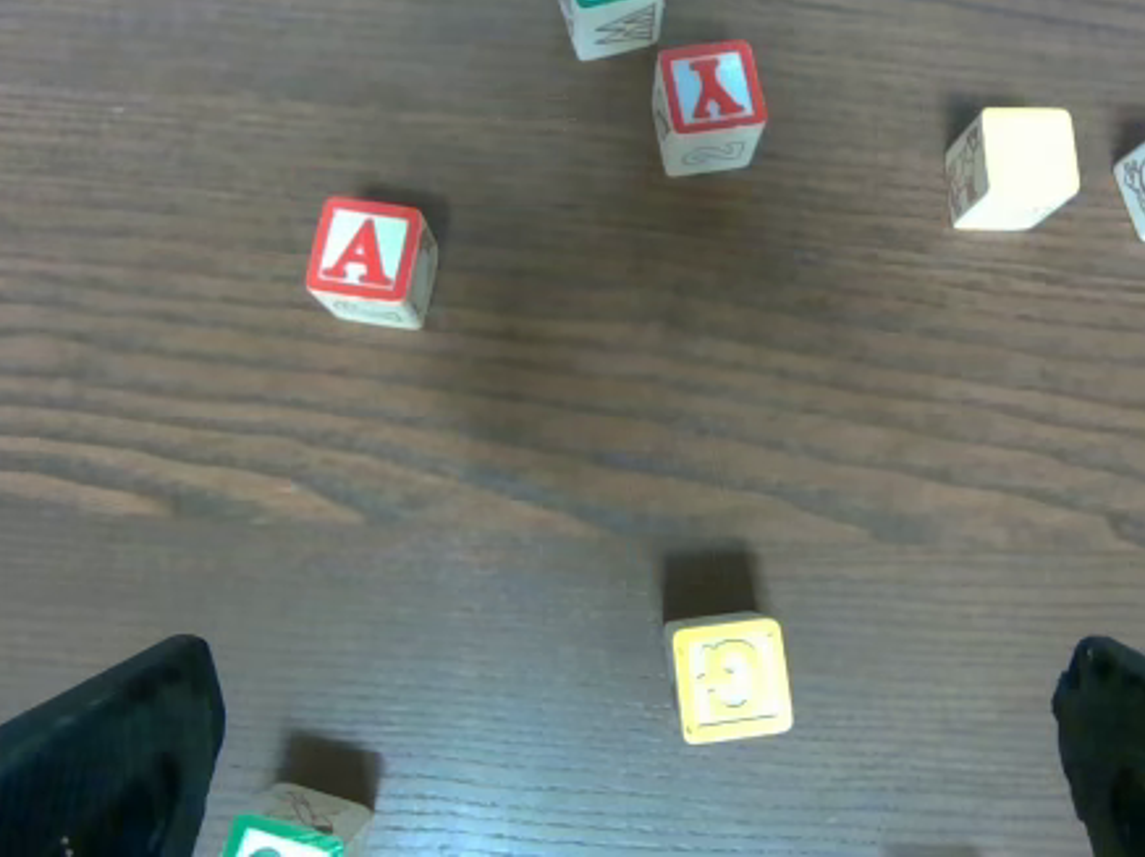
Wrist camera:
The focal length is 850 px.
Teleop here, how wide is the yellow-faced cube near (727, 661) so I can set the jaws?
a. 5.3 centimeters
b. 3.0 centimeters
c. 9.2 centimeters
b. 3.0 centimeters
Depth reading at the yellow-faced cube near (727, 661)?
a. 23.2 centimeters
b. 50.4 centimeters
a. 23.2 centimeters
